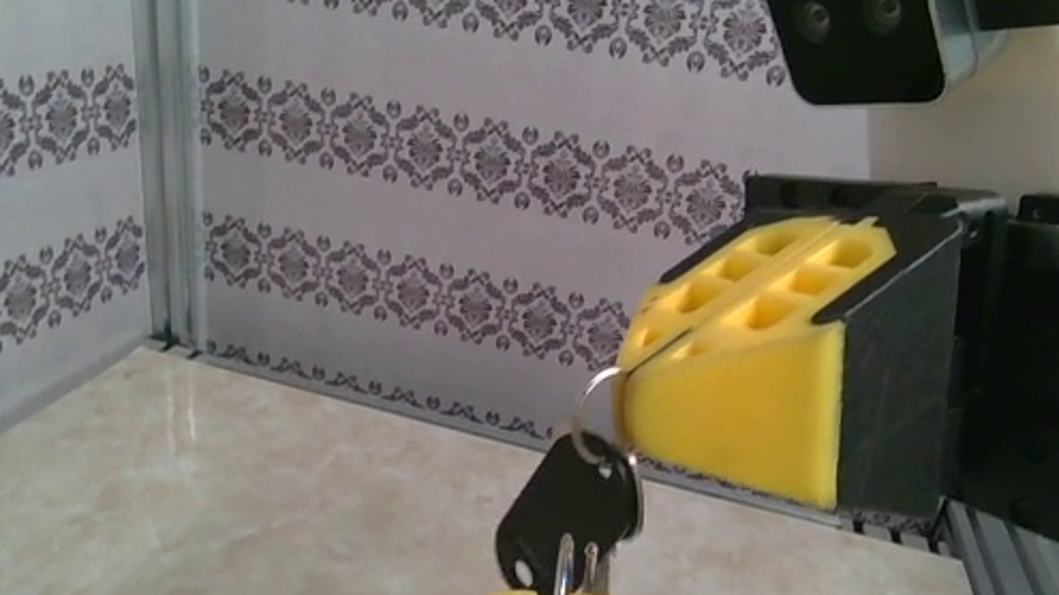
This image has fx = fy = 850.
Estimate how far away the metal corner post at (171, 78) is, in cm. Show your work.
True span: about 4.7 cm
Edges: (138, 81), (196, 77)
Span in pixels = sqrt((196 - 138)^2 + (81 - 77)^2) = 58 px
Distance = focal length * true span / span in pixels = 850 * 4.7 / 58 = 68.9 cm
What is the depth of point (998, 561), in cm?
63.2
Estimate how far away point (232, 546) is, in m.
0.536
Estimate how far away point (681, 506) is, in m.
0.646
